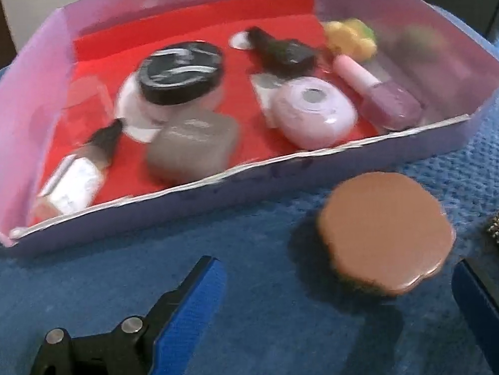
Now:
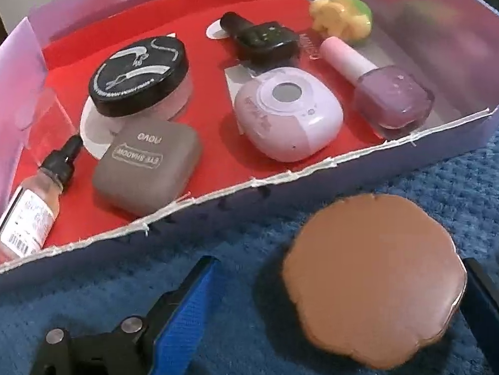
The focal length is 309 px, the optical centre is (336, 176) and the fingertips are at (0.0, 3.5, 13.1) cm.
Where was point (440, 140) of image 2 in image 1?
[429, 137]
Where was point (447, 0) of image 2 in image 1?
[439, 28]
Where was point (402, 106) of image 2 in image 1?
[401, 113]
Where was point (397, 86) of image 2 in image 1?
[398, 97]
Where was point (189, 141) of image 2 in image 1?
[235, 128]
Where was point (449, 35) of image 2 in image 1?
[439, 57]
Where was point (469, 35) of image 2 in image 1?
[455, 58]
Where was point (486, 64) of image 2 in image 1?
[468, 82]
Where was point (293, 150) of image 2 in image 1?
[319, 140]
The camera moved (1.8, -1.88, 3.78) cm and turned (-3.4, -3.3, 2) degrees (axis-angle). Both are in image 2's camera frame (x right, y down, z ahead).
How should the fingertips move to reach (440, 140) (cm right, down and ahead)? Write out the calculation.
Same point in image 1: (429, 137)
Lens distortion: small
With the camera's turn undone = (429, 137) rotated by (3.4, 3.3, -2) degrees = (448, 114)
Parallax in y = 114 - 140 = -26 px
Pixels from centre = 114 - 176 = -62 px
Depth = (focal length · move down - pixels from centre · move ahead) / parallax = (309 · (-1.88) - (-62) · 3.78) / (-26) = (-580.92 - (-234.36)) / (-26) = -346.56 / (-26) = 13.3 cm
Right of the camera ≈ 4.7 cm
Down from the camera ≈ -1.6 cm
From the fingertips = (right, down, depth) - fingertips = (4.7, -1.6, 13.3) - (0.0, 3.5, 13.1) = (4.7, -5.1, 0.2) cm
Between the fingers? no
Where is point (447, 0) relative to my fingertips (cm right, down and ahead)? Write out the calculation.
Same point in image 1: (439, 28)
Lens distortion: too large to triangulate
Estimated depth ≈ 15.3 cm
Right of the camera ≈ 6.6 cm
Down from the camera ≈ -10.4 cm
From the fingertips = (right, down, depth) - fingertips = (6.6, -10.4, 15.3) - (0.0, 3.5, 13.1) = (6.6, -13.9, 2.2) cm
Between the fingers? no
